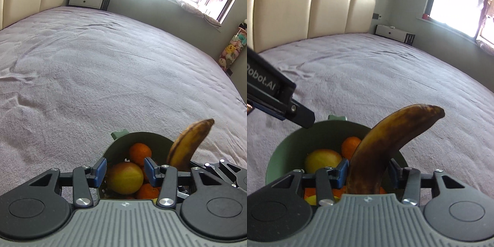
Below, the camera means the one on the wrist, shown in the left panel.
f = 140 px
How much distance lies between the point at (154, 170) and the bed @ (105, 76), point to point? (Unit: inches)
15.7 in
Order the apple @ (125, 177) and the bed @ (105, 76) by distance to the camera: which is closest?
the apple
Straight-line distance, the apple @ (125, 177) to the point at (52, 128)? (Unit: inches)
7.4 in
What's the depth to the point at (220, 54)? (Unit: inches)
72.2 in
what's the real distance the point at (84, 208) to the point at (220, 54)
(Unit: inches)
109.3 in
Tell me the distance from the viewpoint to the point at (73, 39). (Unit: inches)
22.0 in
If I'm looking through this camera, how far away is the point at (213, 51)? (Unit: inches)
72.5 in
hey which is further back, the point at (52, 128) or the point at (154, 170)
the point at (52, 128)
